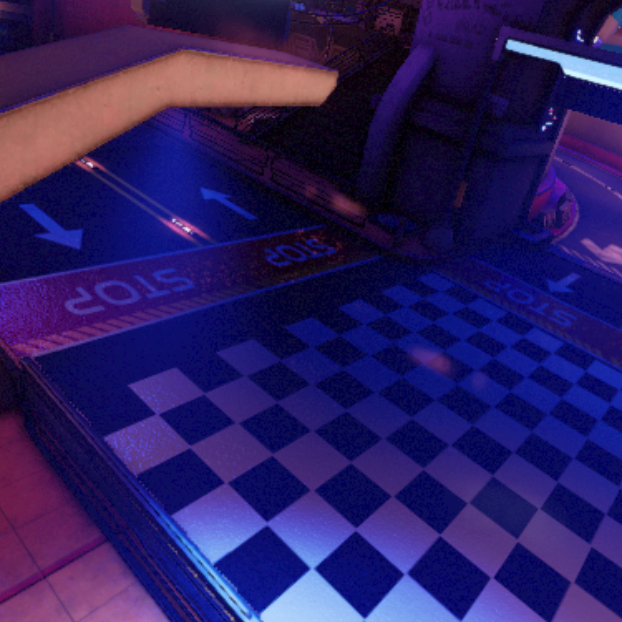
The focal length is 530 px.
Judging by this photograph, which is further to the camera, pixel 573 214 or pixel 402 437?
pixel 573 214

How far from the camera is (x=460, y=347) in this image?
12885mm

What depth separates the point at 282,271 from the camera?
1471cm

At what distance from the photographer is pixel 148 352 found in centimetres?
1071

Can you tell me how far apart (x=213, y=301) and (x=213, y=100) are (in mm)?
11223

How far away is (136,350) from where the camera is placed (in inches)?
421

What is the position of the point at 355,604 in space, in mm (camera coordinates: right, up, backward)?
(622, -3693, -7013)

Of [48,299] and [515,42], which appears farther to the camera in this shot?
[515,42]

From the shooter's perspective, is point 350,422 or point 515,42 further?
point 515,42

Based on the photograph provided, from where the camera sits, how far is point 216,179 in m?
20.2

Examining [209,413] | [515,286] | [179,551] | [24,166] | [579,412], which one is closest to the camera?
[24,166]

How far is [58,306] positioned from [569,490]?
10478 millimetres

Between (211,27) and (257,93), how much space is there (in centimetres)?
728

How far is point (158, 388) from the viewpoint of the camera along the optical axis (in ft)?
32.4

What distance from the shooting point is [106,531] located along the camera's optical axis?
23.5 feet

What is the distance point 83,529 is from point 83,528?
0.08 ft

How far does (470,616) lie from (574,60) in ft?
44.8

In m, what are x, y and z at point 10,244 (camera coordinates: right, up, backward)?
(-6.83, 1.61, -13.31)

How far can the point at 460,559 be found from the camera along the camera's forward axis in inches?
306

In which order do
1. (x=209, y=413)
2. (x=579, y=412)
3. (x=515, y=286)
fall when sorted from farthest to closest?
(x=515, y=286), (x=579, y=412), (x=209, y=413)

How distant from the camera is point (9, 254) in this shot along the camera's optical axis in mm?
12917

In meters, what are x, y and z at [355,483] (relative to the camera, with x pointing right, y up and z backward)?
(0.77, -2.73, -8.69)

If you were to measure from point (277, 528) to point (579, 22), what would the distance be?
1892 cm
